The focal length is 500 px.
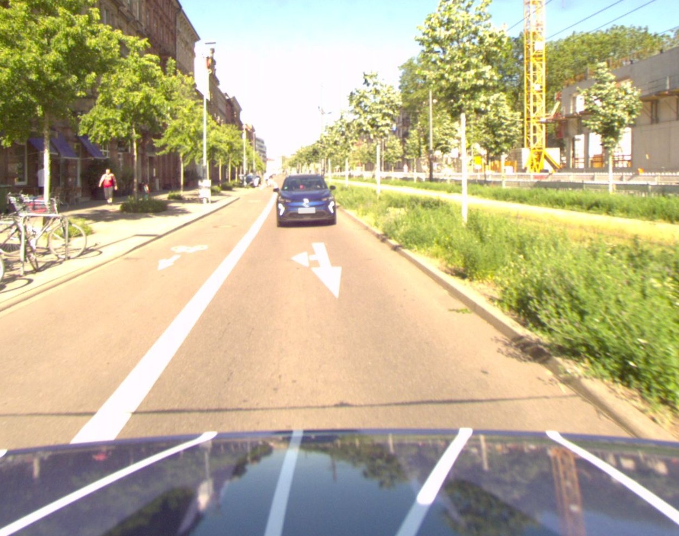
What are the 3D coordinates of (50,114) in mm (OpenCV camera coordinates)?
(-7519, -3909, 11753)

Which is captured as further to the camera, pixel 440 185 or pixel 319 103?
pixel 319 103

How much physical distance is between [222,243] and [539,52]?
73256 mm

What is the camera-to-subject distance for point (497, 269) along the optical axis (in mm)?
6622

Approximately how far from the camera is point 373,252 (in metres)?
10.5

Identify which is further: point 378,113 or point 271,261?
point 378,113

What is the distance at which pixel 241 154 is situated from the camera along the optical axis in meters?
57.2

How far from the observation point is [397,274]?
8.26 meters

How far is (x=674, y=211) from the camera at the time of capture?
16.3m

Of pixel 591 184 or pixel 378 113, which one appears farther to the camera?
pixel 591 184

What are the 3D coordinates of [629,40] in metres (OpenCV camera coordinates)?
(39.22, -31.12, 67.01)

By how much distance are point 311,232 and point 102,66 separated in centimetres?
724

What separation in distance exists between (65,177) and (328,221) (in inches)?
592

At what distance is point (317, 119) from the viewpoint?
44.8m

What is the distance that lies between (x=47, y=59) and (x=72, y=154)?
13008 mm

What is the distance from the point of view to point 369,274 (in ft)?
27.5

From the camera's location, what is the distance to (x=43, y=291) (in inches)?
287

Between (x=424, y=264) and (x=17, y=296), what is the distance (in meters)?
6.25

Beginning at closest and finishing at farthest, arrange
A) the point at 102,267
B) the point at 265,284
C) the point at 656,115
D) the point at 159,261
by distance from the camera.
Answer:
the point at 265,284, the point at 102,267, the point at 159,261, the point at 656,115

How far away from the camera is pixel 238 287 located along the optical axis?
25.2 ft

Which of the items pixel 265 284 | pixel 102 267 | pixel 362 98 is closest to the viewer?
pixel 265 284

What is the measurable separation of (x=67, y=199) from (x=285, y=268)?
19.2 m

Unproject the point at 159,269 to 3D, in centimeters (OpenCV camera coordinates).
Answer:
(-346, 2, 924)
